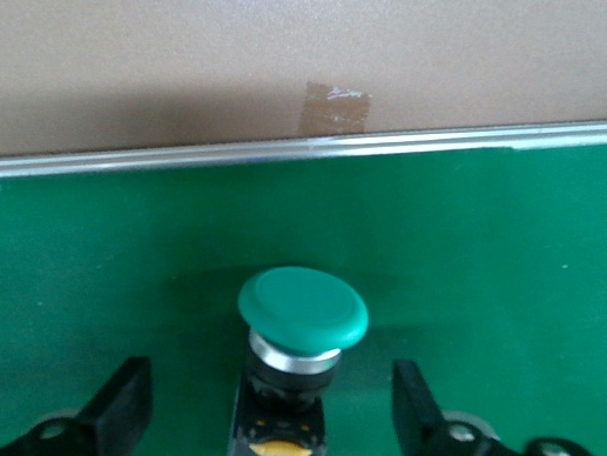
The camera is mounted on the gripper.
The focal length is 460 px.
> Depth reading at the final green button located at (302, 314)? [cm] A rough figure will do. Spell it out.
Thirteen centimetres.
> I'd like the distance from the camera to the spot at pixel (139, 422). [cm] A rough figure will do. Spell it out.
Fourteen centimetres.
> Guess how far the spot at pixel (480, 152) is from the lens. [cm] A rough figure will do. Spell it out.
Fourteen centimetres.
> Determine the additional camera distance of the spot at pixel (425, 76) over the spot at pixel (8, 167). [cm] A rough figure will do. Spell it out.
Six centimetres.
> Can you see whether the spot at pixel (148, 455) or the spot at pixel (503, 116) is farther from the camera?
The spot at pixel (503, 116).
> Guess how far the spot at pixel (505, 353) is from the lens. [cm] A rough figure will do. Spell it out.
Seventeen centimetres.
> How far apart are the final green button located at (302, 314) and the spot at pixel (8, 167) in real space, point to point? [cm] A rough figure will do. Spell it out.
Ten centimetres.
